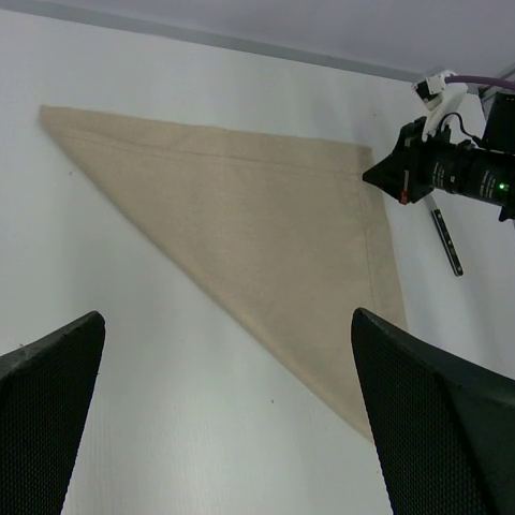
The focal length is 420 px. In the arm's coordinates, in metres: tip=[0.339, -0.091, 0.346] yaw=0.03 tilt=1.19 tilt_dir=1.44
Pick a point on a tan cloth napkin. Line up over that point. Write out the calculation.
Tan cloth napkin: pixel (270, 220)
Where the gripper would land: (107, 359)
Error right in the image ~ 0.200 m
Error up in the image ~ 0.186 m
Image right, in the arm's axes = (cos(yaw), sin(yaw)) = (cos(0.03), sin(0.03)) = (1.000, 0.030)
Image up, in the arm's axes = (-sin(yaw), cos(yaw)) = (-0.030, 1.000)
Move = error right * image right + error up * image up = 0.200 * (1.000, 0.030) + 0.186 * (-0.030, 1.000) = (0.194, 0.192) m
Goal = tip + move = (0.339, -0.091) + (0.194, 0.192) = (0.533, 0.101) m
Length of the move = sqrt(0.194**2 + 0.192**2) = 0.273 m
Lined up already (within 0.02 m)? 0.273 >= 0.02, so no
